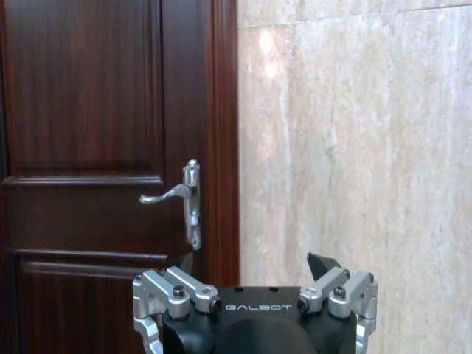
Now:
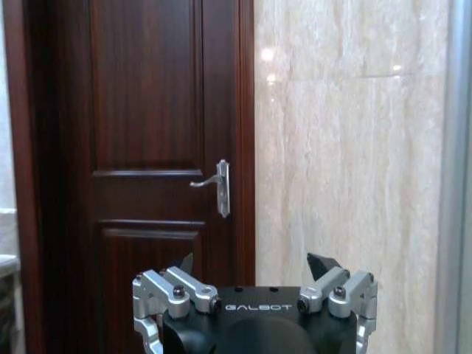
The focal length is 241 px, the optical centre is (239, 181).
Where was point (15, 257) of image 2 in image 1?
out of view
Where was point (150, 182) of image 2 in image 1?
[87, 194]
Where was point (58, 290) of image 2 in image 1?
out of view
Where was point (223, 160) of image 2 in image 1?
[192, 162]
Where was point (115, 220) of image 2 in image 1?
[38, 250]
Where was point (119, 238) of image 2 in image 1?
[45, 276]
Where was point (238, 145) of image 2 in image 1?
[210, 135]
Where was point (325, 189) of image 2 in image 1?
[363, 212]
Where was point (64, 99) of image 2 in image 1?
out of view
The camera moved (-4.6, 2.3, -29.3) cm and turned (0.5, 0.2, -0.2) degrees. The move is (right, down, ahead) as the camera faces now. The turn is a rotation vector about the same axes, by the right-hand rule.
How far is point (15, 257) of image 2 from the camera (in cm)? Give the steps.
Same point in image 1: out of view, so can't triangulate
Estimated depth ≈ 82.7 cm
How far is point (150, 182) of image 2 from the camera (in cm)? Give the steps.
Same point in image 1: (87, 194)
Lens distortion: small
Without the rotation = (87, 194) rotated by (-0.5, -0.2, 0.2) degrees = (86, 196)
Disparity in x = 86 − 150 = -64 px
Pixels from centre = 86 − 239 = -153 px
Depth = (focal length × move right − pixels from centre × move ahead) / disparity = (241 × (-4.6) − (-153) × (-29.3)) / (-64) = (-1108.6 − 4482.9) / (-64) = -5591.5 / (-64) = 87.4 cm
